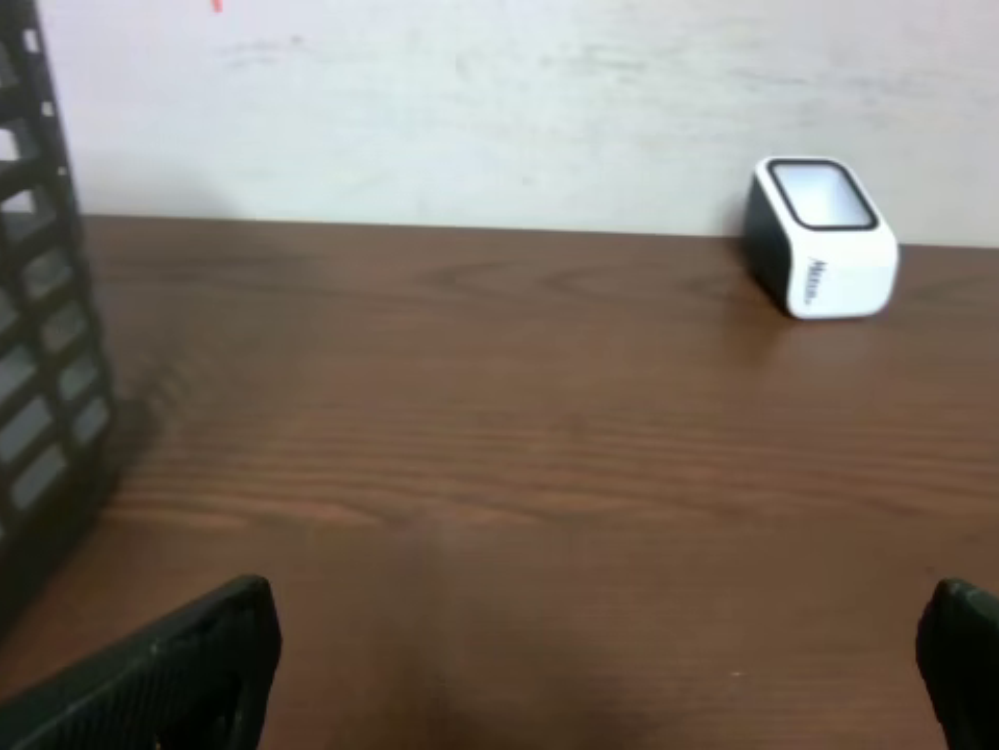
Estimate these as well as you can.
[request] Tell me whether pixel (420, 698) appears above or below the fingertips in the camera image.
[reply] below
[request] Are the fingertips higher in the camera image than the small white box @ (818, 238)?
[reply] no
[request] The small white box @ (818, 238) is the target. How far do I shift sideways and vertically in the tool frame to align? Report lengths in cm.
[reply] 16.0 cm to the right, then 5.2 cm down
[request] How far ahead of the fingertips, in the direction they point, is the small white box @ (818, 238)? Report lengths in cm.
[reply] 40.9 cm
